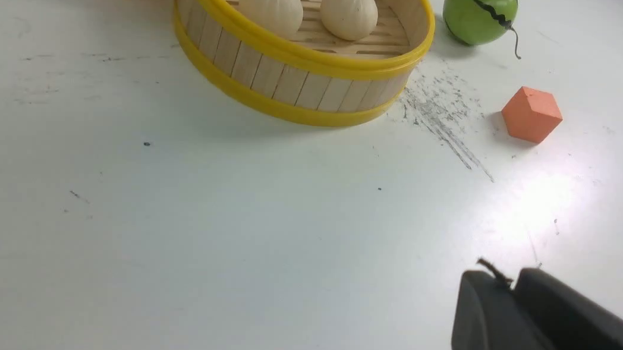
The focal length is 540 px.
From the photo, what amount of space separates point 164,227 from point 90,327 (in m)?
0.076

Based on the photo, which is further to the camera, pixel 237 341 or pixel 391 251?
pixel 391 251

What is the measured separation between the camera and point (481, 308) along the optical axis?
0.100m

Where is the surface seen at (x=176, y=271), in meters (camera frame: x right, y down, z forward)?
(-0.082, 0.059, 0.324)

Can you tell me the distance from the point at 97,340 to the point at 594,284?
0.377 metres

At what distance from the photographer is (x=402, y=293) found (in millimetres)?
372

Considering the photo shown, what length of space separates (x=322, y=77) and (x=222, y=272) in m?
0.165

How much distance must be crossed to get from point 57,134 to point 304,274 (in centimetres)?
18.9

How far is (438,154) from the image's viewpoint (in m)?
0.477

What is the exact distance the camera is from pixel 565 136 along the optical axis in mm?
563

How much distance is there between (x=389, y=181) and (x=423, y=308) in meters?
0.108

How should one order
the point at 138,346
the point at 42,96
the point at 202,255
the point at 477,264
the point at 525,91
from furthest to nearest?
the point at 525,91, the point at 477,264, the point at 42,96, the point at 202,255, the point at 138,346

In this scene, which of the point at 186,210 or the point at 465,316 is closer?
the point at 465,316

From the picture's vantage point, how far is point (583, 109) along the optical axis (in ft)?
1.997

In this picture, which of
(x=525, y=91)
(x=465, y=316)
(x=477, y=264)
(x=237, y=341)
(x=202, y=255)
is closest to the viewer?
(x=465, y=316)

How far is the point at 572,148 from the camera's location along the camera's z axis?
55.4 cm

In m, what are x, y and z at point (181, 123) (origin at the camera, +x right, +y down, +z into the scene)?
(-0.097, -0.038, 0.397)

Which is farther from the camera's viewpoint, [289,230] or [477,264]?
[477,264]

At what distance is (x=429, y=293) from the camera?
0.380 metres

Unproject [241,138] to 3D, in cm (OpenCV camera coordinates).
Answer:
(-5.4, -2.8, 40.9)

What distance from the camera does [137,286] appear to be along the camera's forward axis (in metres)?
0.311

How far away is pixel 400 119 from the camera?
489 mm

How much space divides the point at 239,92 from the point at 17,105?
0.158 m
